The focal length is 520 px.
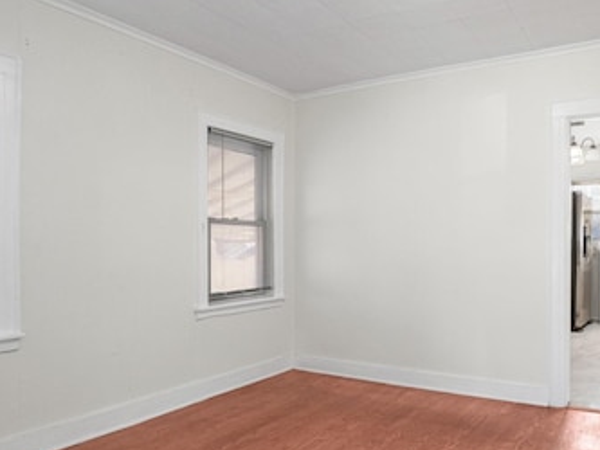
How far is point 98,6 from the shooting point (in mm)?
3446

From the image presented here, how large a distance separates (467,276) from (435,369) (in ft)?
2.82

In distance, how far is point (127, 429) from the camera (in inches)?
140

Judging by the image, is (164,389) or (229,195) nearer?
(164,389)

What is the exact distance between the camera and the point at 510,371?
12.8 ft

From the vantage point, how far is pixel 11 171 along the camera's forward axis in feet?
10.3

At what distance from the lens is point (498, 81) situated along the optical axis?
4.05 m

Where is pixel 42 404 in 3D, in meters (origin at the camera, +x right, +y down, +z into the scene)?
(-1.50, 1.06, 3.19)

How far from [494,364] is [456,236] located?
108 cm

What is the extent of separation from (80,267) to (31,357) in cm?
59

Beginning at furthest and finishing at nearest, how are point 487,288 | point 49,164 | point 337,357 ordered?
1. point 337,357
2. point 487,288
3. point 49,164

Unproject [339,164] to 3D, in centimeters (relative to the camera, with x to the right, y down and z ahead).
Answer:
(39, -57, 494)

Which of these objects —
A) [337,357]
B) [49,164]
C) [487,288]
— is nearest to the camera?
[49,164]

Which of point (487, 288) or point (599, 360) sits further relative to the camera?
point (599, 360)

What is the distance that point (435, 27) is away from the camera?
139 inches

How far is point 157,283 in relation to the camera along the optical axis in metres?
3.90

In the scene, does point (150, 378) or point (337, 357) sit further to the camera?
point (337, 357)

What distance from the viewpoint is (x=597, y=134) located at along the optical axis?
23.2ft

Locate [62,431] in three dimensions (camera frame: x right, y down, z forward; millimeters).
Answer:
(-1424, 1258, 3267)

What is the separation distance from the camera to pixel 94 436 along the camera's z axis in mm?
3424

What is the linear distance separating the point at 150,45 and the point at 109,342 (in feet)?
6.88

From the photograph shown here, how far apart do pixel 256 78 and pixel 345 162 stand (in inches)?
42.8

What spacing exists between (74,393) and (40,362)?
0.31m
